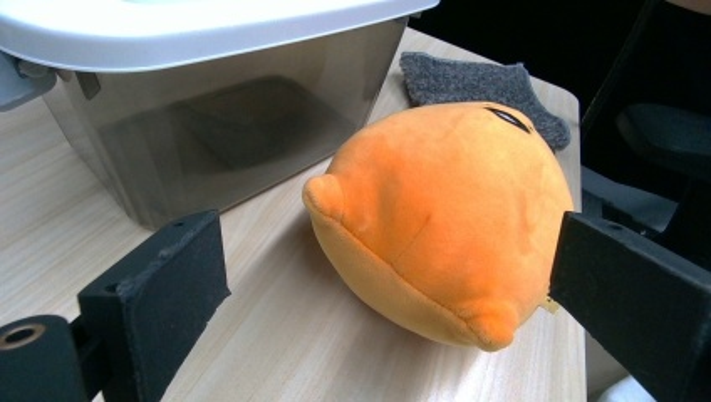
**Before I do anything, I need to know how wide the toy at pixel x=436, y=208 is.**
12.0 cm

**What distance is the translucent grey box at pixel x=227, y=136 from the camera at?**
19.9 cm

